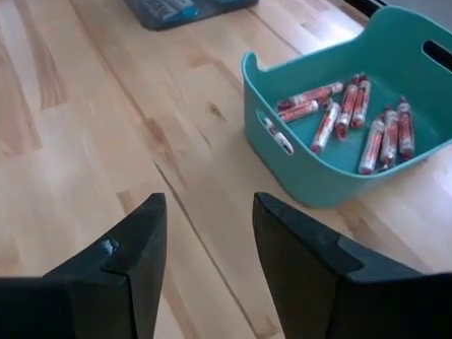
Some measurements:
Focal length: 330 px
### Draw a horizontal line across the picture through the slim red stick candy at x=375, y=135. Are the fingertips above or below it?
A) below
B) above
A)

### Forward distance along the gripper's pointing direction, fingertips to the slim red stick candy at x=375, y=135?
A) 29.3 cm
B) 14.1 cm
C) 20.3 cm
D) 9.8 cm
C)

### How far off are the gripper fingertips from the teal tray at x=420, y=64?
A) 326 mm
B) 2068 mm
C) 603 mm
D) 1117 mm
A)

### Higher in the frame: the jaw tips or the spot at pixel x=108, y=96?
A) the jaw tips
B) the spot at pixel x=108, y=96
B)

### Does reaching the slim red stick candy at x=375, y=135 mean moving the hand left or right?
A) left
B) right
B)

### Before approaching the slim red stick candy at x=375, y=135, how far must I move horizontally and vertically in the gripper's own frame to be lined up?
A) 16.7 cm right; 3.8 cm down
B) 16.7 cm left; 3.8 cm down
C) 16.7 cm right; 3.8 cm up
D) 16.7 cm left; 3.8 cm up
A)

